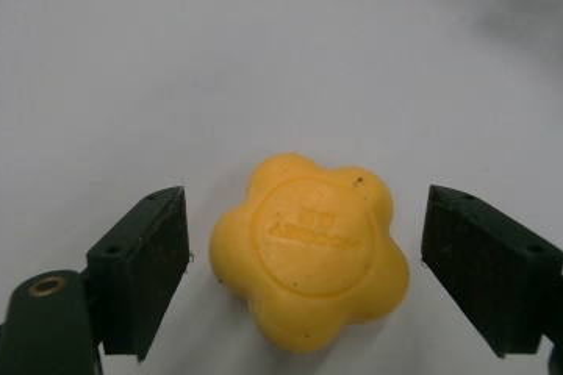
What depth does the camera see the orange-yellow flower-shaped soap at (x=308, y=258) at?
4.0 inches.
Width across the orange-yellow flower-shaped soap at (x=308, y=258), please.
About 2.4 inches, judging by the image.
